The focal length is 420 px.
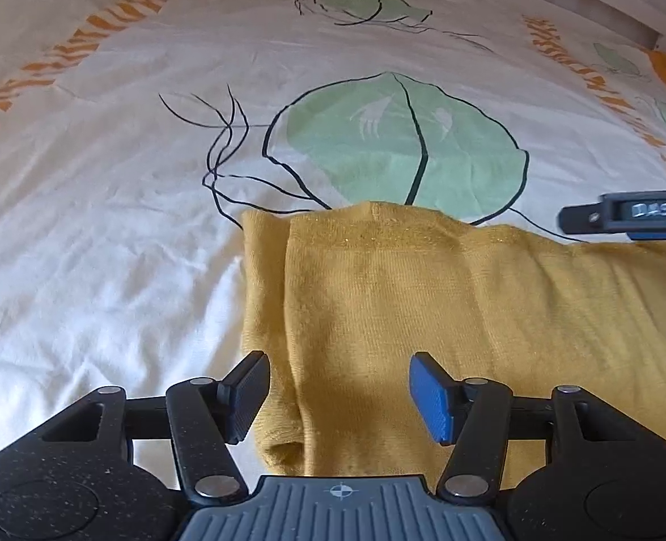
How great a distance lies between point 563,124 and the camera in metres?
0.432

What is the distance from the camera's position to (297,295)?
0.208 m

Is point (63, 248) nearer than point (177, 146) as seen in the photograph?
Yes

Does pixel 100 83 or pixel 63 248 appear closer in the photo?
pixel 63 248

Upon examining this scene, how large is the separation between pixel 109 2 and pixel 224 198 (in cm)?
57.0

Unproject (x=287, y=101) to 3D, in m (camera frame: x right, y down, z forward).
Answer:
(-0.043, -0.159, 0.374)

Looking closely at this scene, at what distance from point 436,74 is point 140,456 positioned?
0.498 m

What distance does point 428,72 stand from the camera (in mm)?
471

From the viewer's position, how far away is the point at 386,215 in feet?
0.877

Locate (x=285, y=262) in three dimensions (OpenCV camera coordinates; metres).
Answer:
(-0.025, -0.004, 0.223)

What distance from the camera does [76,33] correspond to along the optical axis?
17.69 inches

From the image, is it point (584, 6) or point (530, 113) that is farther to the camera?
point (584, 6)

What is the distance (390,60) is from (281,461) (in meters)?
0.482

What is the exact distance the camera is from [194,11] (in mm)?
542

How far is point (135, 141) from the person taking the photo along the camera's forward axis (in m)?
0.294

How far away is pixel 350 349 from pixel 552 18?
43.49 inches

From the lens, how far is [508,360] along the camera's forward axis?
0.190 metres
